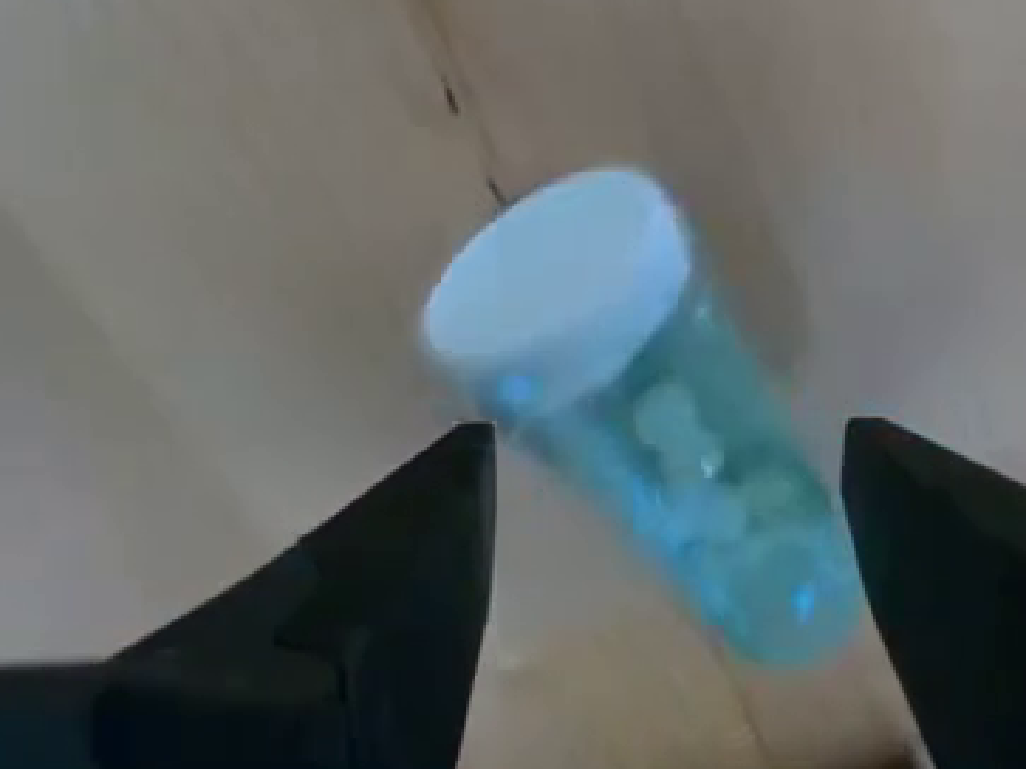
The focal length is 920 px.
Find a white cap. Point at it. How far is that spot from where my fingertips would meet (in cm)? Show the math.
Where the fingertips would meet: pixel (681, 464), depth ≈ 10.9 cm
White cap: pixel (504, 318), depth ≈ 9.9 cm
Ahead = object depth - fingertip depth = 9.9 - 10.9 = -1.0 cm
Right of the fingertips ≈ -2.0 cm
Down from the fingertips ≈ -1.7 cm
Distance = √(ahead² + right² + down²) = √((-1.0)² + (-2.0)² + (-1.7)²) = 2.8 cm
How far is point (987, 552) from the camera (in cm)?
7.5
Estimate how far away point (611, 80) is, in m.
0.092
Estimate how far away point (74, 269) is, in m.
0.093
